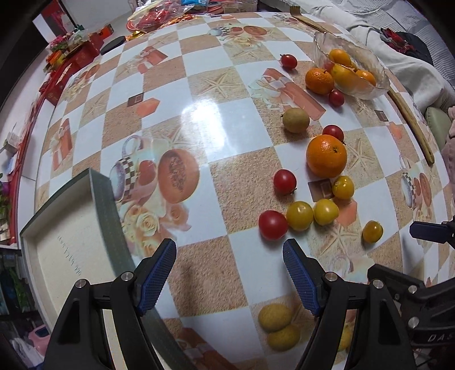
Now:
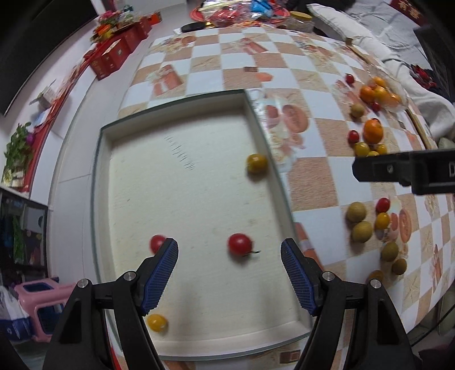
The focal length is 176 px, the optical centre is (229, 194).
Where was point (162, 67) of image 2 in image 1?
[61, 125]
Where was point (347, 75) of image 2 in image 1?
[284, 58]
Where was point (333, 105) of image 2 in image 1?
[253, 120]
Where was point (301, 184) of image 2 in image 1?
[185, 286]
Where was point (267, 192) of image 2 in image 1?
hidden
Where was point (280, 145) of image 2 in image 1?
[155, 230]
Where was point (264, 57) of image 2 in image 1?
[158, 71]
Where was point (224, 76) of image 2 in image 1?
[105, 125]
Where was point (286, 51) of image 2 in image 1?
[192, 48]
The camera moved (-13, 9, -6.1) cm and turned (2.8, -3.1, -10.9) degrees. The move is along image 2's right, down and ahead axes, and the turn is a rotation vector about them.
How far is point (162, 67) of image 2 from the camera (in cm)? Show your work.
Match in image 1: (61, 125)
Lens distortion: too large to triangulate
Estimated depth ≈ 27.3 cm
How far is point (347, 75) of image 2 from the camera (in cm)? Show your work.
Match in image 1: (284, 58)
Lens distortion: too large to triangulate
Estimated depth ≈ 23.4 cm
